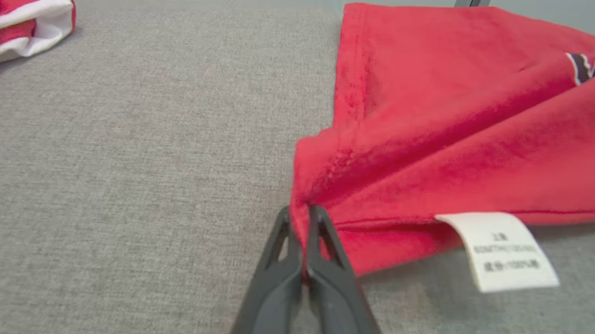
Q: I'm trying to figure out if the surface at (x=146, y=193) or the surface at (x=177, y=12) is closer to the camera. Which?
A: surface at (x=146, y=193)
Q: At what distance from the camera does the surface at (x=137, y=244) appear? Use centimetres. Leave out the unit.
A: 12.9
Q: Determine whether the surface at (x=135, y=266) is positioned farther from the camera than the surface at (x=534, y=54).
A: Nope.
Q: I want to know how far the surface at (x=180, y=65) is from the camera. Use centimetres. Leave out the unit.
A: 22.0
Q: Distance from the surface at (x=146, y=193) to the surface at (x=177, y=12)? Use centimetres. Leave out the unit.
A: 20.2
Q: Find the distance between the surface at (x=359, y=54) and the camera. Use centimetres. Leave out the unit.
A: 23.7
